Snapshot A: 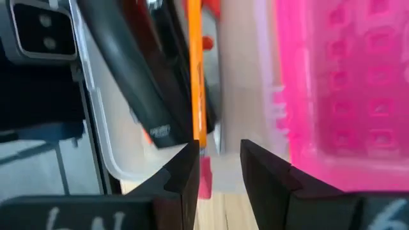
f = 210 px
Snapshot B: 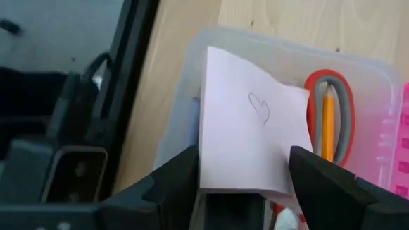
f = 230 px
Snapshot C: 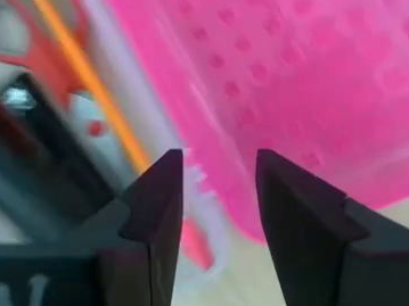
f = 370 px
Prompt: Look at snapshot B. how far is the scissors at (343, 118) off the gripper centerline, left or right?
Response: The lateral shift required before the jaws line up with the scissors at (343, 118) is 2.6 in right.

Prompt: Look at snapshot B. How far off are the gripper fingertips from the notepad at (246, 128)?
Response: The gap from the gripper tips to the notepad at (246, 128) is around 0.5 in.

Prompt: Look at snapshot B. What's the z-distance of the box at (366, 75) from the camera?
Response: The distance between the lens and the box at (366, 75) is 6.4 in.

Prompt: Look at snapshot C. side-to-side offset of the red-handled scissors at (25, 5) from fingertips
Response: For the fingers to line up with the red-handled scissors at (25, 5), the hand should shift 4.1 in left.

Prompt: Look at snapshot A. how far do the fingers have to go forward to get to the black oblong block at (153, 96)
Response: The black oblong block at (153, 96) lies ahead of the gripper tips, along the gripper axis, by 1.0 in.

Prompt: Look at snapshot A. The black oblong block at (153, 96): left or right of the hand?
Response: To reach the black oblong block at (153, 96), the hand has to go left.

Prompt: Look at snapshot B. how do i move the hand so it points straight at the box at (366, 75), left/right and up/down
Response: Lining the jaws up with the box at (366, 75) requires a translation of 3.6 in right and 1.1 in up.

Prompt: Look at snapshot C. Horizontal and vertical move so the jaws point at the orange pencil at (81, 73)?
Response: Pointing the fingers straight at the orange pencil at (81, 73) calls for a shift of 2.7 in left and 0.2 in up.

